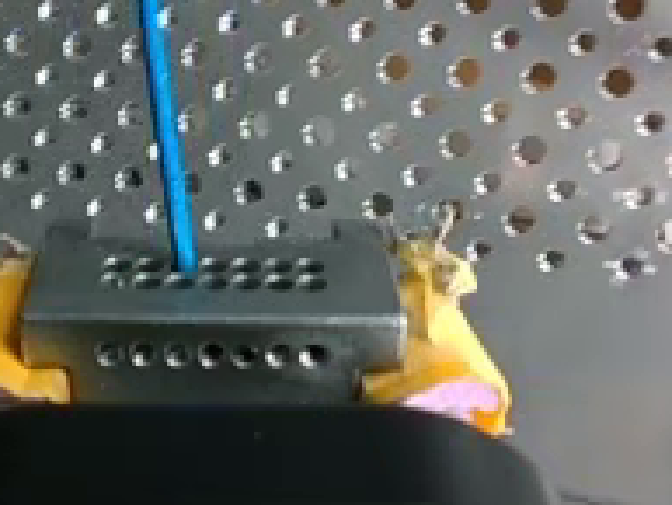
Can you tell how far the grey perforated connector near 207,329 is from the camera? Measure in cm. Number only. 11.5
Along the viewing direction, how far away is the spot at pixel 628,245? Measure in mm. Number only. 303
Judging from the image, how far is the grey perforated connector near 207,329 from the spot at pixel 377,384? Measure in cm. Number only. 2.0
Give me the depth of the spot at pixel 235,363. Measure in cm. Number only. 11.7
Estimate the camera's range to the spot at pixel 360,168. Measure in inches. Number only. 12.3
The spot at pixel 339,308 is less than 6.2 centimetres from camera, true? No.
